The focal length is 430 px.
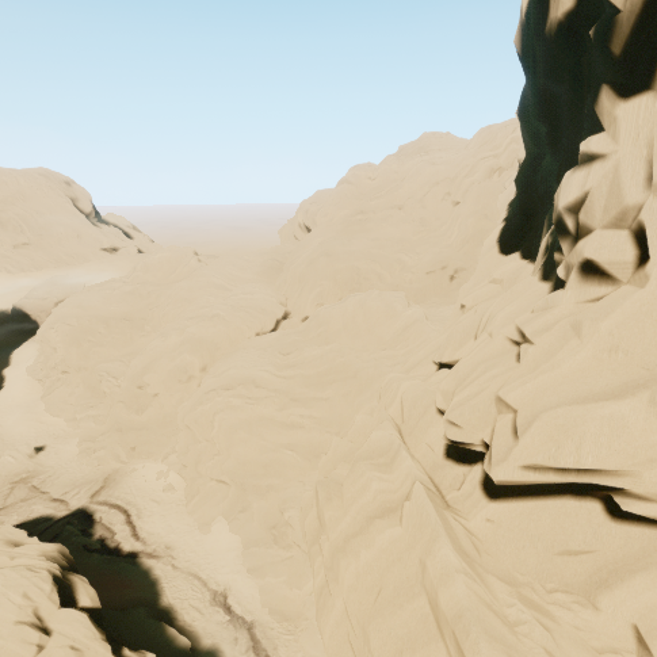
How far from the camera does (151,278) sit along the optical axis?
4943cm

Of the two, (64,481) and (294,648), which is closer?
(294,648)

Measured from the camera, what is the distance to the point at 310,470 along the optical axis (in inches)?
1093

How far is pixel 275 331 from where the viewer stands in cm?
3897

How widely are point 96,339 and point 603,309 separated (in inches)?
1864

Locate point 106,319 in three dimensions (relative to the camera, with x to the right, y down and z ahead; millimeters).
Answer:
(-23262, -1118, 46045)

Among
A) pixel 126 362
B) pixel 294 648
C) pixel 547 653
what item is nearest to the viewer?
pixel 547 653

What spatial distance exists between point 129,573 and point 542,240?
3019cm

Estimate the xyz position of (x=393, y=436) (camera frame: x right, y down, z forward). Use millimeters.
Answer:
(1553, 2534, 10334)

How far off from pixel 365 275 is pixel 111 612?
28.6 m

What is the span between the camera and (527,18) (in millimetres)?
9607

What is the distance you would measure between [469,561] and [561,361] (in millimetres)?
3779

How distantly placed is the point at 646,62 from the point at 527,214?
8978 mm

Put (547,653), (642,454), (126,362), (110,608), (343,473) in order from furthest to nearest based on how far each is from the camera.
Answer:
(126,362) → (110,608) → (343,473) → (547,653) → (642,454)

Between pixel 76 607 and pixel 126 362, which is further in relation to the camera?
pixel 126 362

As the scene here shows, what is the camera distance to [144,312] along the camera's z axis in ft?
151

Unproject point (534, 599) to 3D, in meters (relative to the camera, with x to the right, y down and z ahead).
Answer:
(3.55, 4.63, 7.58)

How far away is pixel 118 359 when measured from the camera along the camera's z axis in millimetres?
43512

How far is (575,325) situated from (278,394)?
2420 centimetres

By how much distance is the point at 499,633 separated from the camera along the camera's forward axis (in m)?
6.44

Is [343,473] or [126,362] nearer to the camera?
[343,473]

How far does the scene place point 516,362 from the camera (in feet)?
28.3

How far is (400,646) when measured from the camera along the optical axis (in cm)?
806
